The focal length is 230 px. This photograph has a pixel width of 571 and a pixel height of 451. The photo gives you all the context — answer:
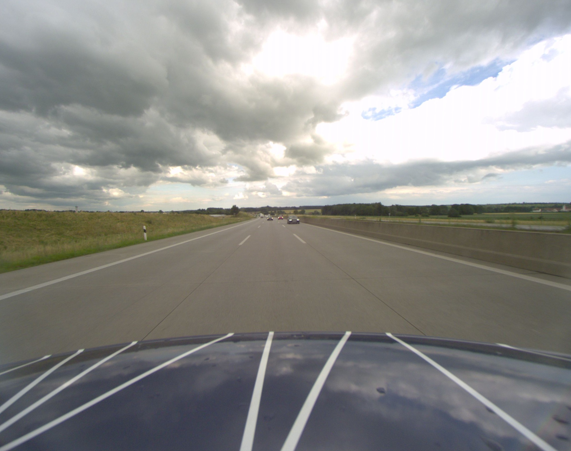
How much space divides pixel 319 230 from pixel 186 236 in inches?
479

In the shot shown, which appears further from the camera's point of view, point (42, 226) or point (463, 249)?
point (42, 226)

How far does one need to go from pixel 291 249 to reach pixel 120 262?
23.5ft

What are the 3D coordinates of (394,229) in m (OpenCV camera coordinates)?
(5.53, 0.20, 12.09)

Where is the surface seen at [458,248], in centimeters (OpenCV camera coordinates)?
(572, 77, 802)

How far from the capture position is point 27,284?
19.1 ft

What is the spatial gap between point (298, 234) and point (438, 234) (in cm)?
1074

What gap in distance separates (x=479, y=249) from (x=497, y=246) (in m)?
0.53

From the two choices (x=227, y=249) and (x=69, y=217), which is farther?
(x=69, y=217)

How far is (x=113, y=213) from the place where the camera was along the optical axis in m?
44.3

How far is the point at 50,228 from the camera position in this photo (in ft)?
87.2

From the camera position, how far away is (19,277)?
6.56m

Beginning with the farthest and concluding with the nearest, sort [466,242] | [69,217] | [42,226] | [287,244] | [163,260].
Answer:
[69,217], [42,226], [287,244], [163,260], [466,242]

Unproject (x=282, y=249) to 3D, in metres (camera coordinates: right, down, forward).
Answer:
(-0.19, 1.11, 10.93)

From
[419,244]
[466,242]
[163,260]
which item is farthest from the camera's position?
[419,244]

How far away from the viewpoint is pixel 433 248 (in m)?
9.10

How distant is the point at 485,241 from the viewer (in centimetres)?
706

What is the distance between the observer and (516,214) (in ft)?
25.6

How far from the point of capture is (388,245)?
1125 cm

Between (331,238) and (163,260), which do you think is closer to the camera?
(163,260)

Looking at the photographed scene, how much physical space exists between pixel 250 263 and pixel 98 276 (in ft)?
15.1

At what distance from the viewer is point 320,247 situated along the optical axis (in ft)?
36.9

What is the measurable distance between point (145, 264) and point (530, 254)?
37.2 feet
